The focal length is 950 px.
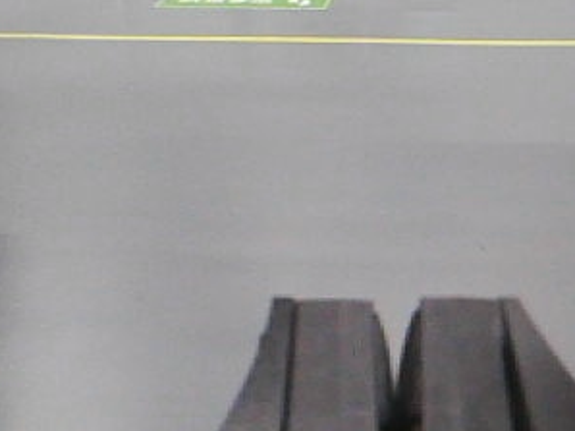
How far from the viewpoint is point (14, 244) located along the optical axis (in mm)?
2187

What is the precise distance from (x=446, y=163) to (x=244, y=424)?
2380mm

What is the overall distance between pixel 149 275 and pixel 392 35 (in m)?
1.79

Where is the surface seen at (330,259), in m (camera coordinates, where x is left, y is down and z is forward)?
(-0.092, 0.093, 2.027)

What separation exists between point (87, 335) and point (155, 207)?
511 mm

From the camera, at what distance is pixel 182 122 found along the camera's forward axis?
2.79 meters

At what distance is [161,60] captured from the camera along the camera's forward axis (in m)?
3.35

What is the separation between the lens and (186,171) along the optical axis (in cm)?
247.8

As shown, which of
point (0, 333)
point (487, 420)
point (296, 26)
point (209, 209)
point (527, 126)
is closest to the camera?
point (487, 420)

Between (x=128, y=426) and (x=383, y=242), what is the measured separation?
2.325ft

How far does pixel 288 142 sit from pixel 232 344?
36.95 inches

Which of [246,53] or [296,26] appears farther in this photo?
[296,26]

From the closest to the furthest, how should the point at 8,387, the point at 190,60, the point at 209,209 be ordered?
the point at 8,387, the point at 209,209, the point at 190,60

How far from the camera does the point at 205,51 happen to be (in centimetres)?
341.6

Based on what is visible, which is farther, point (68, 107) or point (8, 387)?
point (68, 107)

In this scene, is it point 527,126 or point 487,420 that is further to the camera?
point 527,126

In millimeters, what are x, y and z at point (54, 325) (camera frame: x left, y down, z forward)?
(429, 201, 1882)

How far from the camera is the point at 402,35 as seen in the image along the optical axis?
3480 mm

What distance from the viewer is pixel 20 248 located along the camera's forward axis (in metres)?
2.17

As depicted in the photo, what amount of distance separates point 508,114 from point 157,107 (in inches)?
41.46

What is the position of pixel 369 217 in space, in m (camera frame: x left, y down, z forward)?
(-0.188, 0.005, 2.191)

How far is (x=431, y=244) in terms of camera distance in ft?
6.75

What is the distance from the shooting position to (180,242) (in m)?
2.14
